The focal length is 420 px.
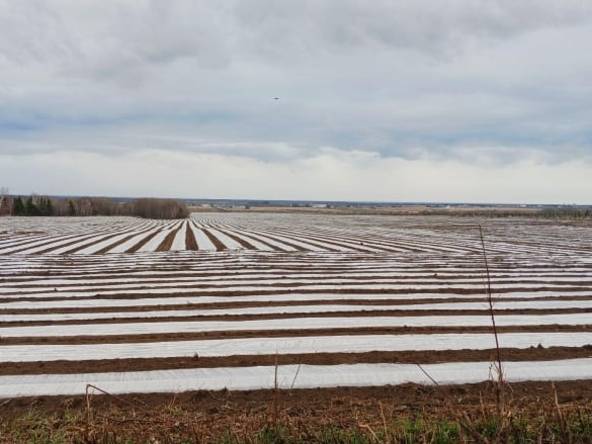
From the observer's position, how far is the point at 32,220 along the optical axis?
55.4m

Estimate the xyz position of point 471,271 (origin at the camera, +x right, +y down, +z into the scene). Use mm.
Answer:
(5700, 1626, 14092)

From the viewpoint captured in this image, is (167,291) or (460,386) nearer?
(460,386)

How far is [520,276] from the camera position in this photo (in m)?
13.2

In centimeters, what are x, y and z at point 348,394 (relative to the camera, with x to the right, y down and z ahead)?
(59, 197, 482)

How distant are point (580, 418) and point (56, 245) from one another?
24.1 meters

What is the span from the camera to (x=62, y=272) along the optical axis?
514 inches

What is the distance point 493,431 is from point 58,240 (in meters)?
27.2

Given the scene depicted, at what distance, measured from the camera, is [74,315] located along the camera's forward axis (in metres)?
8.05

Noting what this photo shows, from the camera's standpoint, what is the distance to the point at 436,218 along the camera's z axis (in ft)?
231

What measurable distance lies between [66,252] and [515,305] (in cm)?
1808

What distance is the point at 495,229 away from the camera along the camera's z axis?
42.7 metres

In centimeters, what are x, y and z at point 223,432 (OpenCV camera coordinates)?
(-65, 187, 371)

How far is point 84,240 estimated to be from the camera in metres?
25.7

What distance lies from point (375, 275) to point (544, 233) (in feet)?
96.7

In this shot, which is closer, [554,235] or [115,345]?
[115,345]

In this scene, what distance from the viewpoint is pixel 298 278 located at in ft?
40.8

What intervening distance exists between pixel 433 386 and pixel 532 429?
1556 mm

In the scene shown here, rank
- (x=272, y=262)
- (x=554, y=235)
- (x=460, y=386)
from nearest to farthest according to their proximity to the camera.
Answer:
1. (x=460, y=386)
2. (x=272, y=262)
3. (x=554, y=235)

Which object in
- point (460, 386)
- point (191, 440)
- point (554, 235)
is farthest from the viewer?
point (554, 235)

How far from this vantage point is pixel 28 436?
11.9 feet

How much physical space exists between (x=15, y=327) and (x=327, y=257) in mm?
12514

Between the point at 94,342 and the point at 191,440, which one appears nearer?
the point at 191,440
